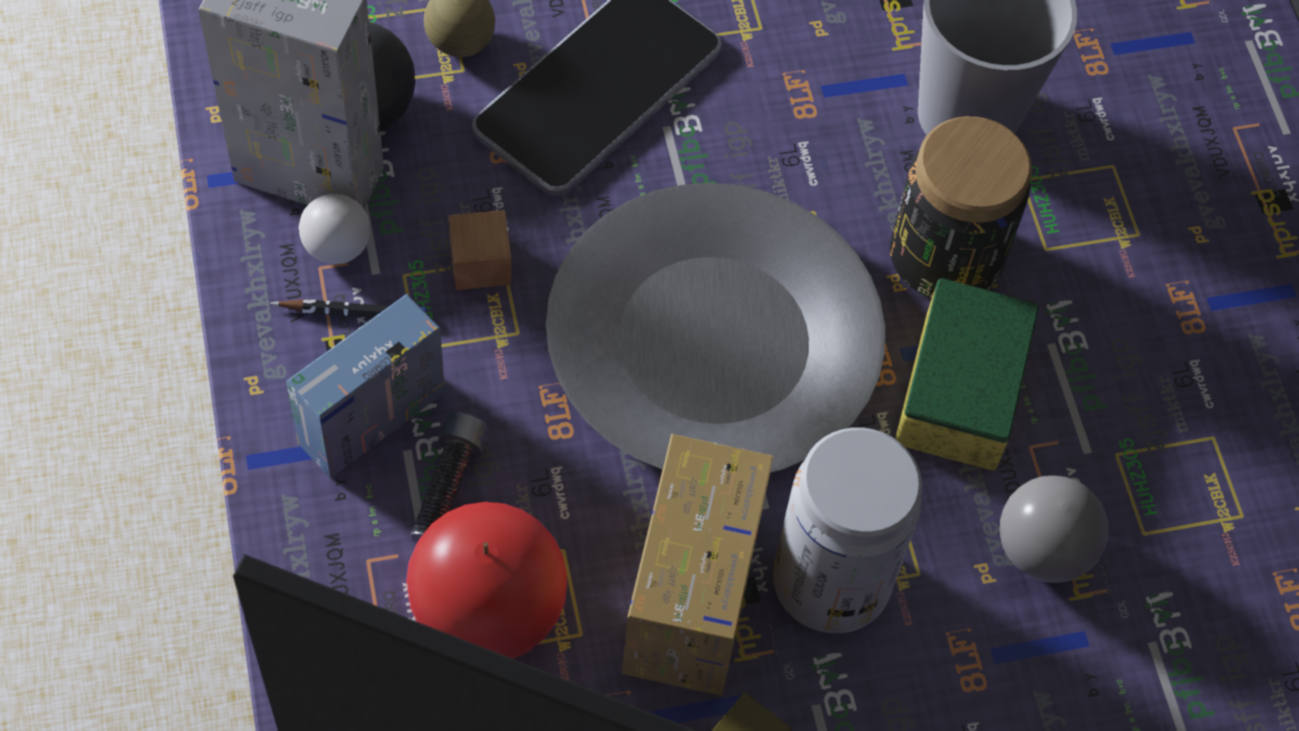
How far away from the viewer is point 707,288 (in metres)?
1.272

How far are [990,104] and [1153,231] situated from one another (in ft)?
0.431

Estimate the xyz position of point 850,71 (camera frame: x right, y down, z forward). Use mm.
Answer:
(122, -179, 1356)

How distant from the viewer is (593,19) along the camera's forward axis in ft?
4.446

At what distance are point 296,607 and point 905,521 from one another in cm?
45.8

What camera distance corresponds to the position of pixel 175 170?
2.142 metres

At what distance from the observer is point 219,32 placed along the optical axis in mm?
1165

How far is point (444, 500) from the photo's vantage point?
3.887ft

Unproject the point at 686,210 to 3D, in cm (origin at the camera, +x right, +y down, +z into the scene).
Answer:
(2.1, -9.0, 128.4)

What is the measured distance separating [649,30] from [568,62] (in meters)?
0.055

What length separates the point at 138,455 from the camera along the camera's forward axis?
1995 millimetres

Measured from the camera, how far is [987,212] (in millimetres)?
1197

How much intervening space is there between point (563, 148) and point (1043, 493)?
0.353 metres

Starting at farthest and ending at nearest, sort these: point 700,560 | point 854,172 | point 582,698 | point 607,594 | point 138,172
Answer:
point 138,172, point 854,172, point 607,594, point 700,560, point 582,698

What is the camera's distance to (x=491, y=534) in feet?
3.657

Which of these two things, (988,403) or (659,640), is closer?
(659,640)

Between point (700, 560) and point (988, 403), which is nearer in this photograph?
point (700, 560)
